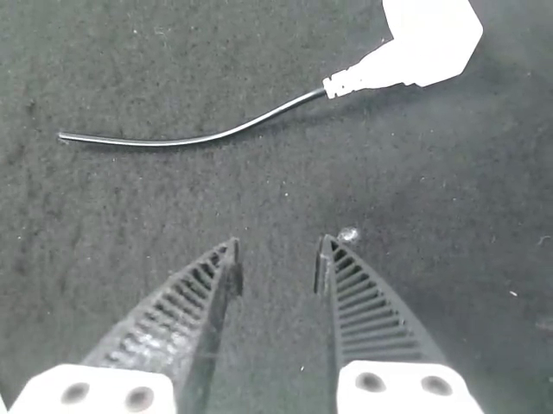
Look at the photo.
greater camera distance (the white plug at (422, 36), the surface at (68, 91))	the surface at (68, 91)
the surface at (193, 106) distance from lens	18.8 cm
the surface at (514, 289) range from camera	14.8 cm
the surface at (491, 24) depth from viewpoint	16.8 cm
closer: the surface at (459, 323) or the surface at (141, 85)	the surface at (459, 323)
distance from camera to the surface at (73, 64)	20.6 cm
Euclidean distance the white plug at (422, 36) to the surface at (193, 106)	10.4 cm
